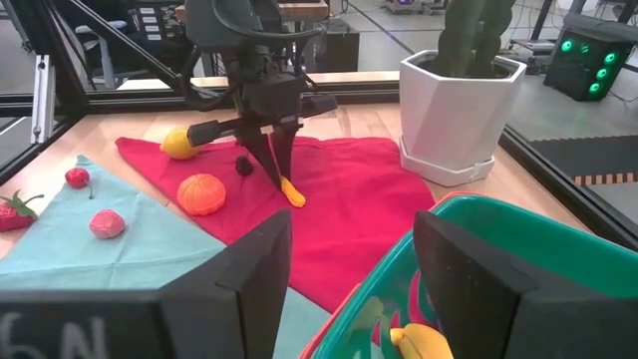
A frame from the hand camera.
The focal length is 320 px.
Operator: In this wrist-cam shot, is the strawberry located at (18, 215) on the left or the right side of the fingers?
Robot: left
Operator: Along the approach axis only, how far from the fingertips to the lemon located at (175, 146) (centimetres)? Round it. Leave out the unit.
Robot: 34
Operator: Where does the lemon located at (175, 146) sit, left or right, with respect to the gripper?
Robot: left
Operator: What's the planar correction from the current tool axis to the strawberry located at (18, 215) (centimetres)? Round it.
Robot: left: 34, then down: 11
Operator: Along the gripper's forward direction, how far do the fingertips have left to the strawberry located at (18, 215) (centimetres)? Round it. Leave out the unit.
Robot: 21
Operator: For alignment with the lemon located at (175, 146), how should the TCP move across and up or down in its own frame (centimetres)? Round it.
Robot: left: 21, then down: 6
